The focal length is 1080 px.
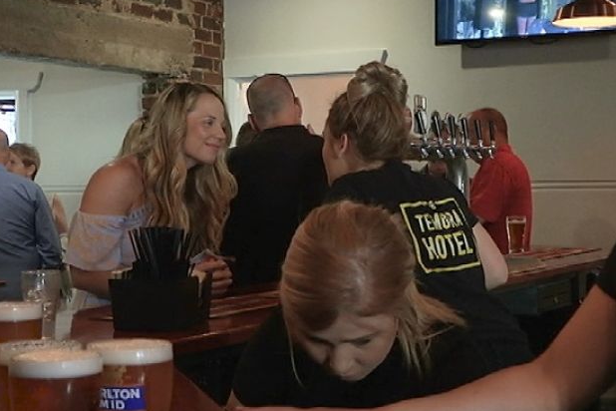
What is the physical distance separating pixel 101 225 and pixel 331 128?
69 cm

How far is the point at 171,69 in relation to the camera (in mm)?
6668

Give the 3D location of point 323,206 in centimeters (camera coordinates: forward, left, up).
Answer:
(180, -3, 0)

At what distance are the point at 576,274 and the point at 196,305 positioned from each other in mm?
2543

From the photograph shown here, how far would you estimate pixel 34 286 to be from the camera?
223 cm

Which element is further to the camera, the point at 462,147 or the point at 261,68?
the point at 261,68

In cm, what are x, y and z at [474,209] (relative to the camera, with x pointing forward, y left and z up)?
(527, -82, -2)

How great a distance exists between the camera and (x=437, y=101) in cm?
667

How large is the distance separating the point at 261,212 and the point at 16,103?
476 centimetres

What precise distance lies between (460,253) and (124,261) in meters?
1.01

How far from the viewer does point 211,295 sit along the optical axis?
289 cm

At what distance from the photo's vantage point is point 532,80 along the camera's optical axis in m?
6.36

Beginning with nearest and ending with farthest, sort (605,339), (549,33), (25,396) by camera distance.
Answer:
(25,396), (605,339), (549,33)

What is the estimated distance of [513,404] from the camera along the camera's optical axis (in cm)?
147

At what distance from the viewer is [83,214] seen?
300cm

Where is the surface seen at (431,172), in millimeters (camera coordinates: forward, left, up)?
(5505, -629, 171)

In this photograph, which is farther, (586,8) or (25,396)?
(586,8)

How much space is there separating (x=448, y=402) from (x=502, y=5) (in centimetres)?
511

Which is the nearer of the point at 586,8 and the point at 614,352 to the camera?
the point at 614,352

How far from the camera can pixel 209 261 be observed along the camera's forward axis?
289cm

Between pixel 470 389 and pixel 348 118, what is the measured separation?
147cm

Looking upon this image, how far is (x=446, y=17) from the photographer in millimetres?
6492

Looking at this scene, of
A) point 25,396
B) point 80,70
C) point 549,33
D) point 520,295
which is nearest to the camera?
point 25,396
